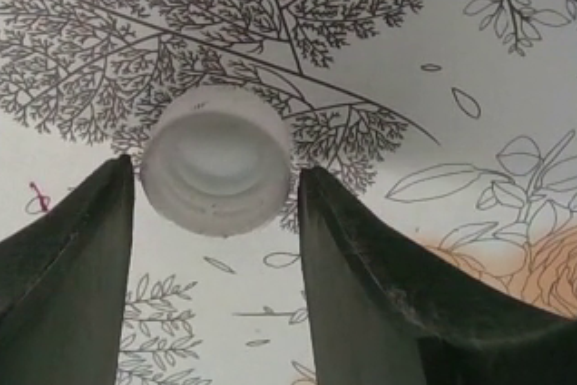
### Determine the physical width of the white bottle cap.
Probably around 3.1 cm.

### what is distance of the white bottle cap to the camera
The depth is 14.6 cm.

